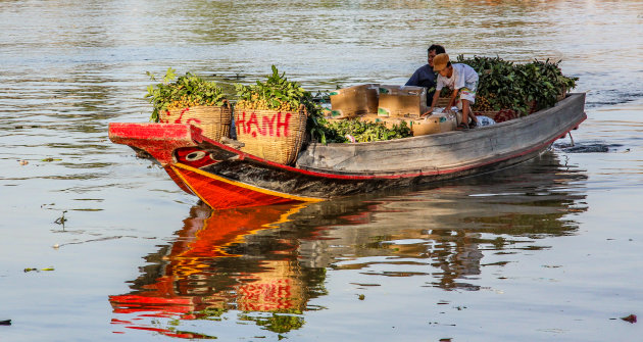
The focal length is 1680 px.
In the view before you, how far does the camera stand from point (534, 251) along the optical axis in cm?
1523

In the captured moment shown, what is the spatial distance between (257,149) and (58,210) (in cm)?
260

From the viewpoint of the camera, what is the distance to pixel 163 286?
13.7 m

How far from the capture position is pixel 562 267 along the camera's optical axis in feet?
46.8

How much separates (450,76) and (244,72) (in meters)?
21.9

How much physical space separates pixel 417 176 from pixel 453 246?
440cm

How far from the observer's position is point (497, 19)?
72.8 m

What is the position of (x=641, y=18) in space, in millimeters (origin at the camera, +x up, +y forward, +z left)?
(6460, 71250, -13592)

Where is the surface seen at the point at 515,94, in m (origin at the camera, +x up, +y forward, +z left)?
(1.02, 22.39, -2.60)

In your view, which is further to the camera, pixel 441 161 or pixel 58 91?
pixel 58 91

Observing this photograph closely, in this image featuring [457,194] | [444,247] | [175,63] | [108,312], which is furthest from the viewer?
[175,63]

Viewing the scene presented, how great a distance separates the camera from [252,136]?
1734 centimetres

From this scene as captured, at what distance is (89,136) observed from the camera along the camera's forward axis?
88.9 feet

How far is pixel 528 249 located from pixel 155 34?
50330 millimetres

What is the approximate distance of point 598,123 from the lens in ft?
96.1

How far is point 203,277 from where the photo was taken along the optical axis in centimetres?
1405

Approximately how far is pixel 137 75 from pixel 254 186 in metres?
24.7

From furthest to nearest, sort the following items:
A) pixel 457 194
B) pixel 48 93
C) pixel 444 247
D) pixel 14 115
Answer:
pixel 48 93 > pixel 14 115 > pixel 457 194 > pixel 444 247

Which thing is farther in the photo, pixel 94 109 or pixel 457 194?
pixel 94 109

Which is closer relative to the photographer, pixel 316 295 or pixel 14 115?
pixel 316 295

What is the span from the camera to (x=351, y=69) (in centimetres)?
4359

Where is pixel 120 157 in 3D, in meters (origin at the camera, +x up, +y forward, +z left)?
(0.19, 24.39, 2.92)

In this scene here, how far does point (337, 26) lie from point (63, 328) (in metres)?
58.0
